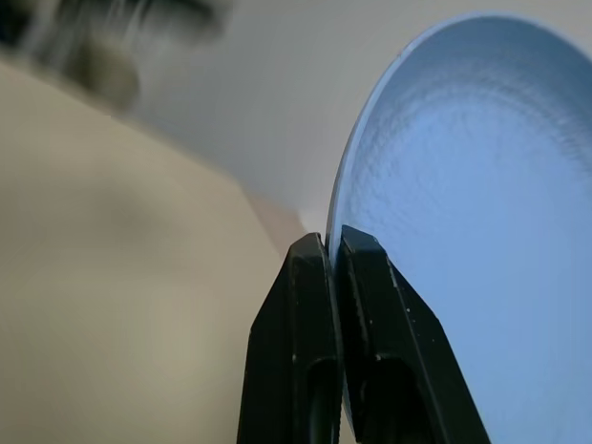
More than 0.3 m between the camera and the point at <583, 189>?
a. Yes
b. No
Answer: b
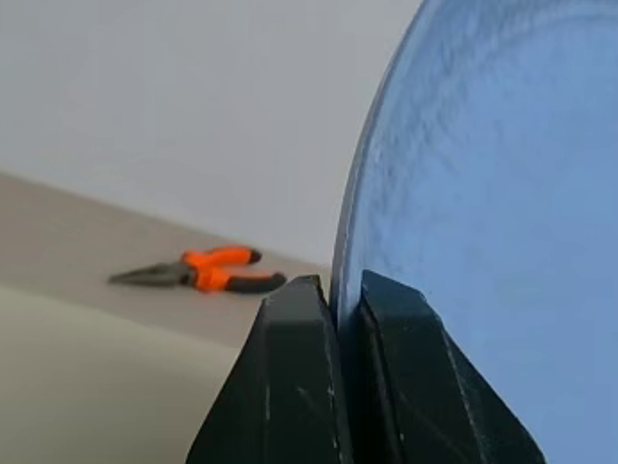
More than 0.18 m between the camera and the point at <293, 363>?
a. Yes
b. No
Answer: b
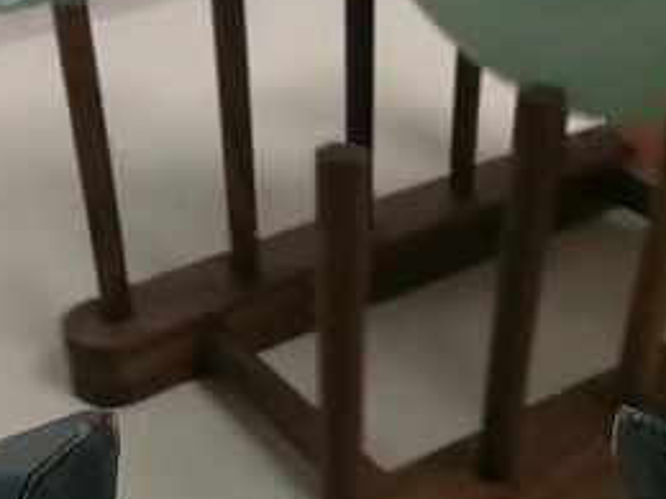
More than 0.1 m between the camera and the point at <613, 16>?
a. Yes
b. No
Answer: a
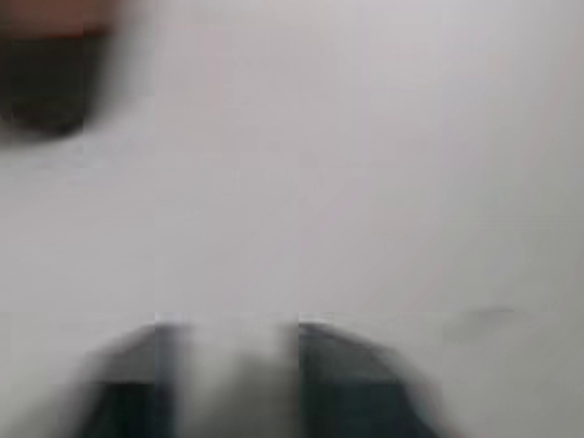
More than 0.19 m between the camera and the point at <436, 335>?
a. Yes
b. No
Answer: b
